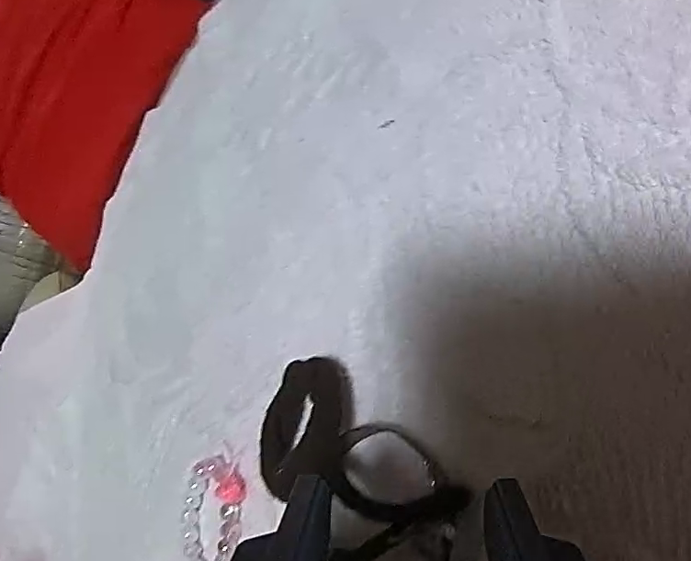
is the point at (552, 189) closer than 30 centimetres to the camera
yes
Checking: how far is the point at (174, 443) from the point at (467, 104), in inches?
8.1 inches
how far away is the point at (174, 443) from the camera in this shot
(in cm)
26.3 centimetres
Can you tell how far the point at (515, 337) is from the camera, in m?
0.136 metres
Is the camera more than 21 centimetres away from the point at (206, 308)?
yes
